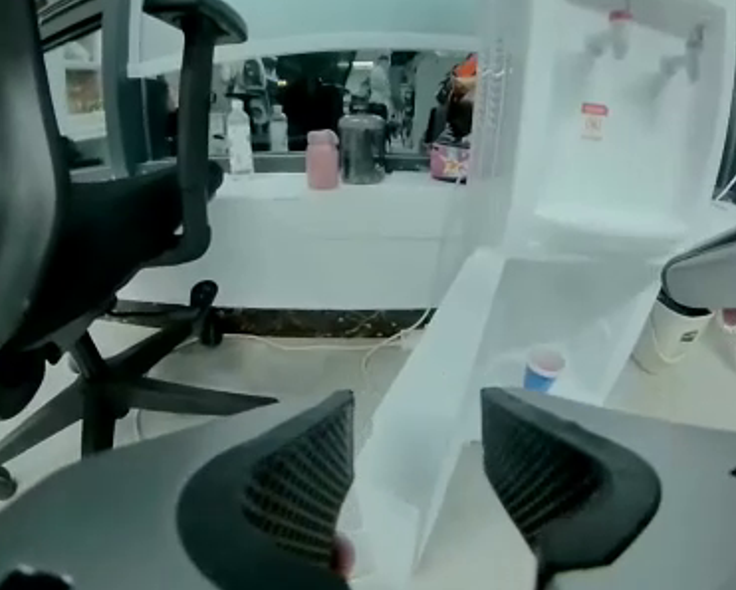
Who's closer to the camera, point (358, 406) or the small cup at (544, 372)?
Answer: The small cup at (544, 372).
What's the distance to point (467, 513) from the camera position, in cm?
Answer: 44 centimetres.
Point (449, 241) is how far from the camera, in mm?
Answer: 643 millimetres.
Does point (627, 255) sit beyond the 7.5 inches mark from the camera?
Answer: Yep.
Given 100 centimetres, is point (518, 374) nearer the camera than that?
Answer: Yep.
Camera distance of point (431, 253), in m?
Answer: 0.66 metres.
